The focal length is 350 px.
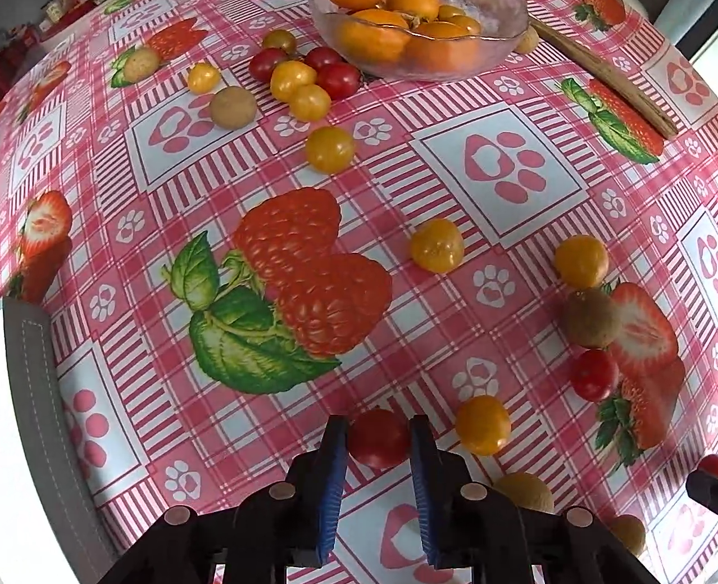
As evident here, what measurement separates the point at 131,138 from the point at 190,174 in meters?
0.07

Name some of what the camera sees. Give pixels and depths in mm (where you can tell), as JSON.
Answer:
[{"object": "yellow tomato", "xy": [482, 425], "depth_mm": 109}, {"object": "grey-rimmed white tray", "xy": [33, 402]}, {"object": "red cherry tomato", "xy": [378, 437], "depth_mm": 108}, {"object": "wooden stick", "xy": [621, 84], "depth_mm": 174}, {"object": "glass bowl", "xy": [494, 42]}, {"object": "pink strawberry-print tablecloth", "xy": [499, 166], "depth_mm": 156}]

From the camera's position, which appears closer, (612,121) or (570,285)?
(570,285)

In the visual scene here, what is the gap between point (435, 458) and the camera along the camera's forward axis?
3.39 inches

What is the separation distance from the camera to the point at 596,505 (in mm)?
112

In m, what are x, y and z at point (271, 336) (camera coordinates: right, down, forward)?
(-0.035, 0.017, 0.134)

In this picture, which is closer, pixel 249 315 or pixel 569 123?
pixel 249 315

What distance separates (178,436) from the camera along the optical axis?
0.12 metres

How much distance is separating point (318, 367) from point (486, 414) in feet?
0.21

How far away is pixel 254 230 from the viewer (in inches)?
5.77

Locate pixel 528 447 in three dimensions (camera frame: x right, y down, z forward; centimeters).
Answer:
(7.1, 6.3, 12.1)

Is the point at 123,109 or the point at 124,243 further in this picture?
the point at 123,109

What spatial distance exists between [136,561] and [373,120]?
19.2 cm

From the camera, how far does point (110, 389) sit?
0.13 meters

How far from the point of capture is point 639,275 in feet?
0.46

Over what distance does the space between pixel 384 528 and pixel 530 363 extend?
0.298 ft

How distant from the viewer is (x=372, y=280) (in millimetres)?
140

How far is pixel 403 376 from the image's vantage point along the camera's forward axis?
130 mm
